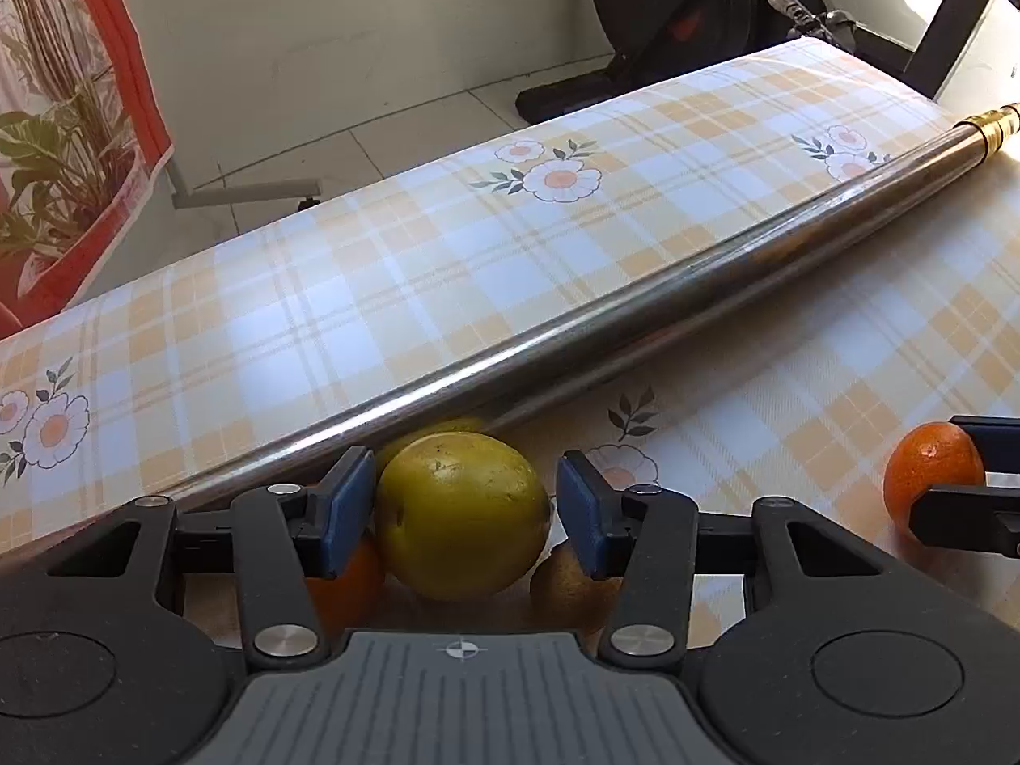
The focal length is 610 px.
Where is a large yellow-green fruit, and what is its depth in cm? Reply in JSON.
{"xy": [463, 517], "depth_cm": 13.1}
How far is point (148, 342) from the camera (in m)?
0.248
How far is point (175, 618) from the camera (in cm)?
5.9
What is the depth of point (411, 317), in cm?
24.2
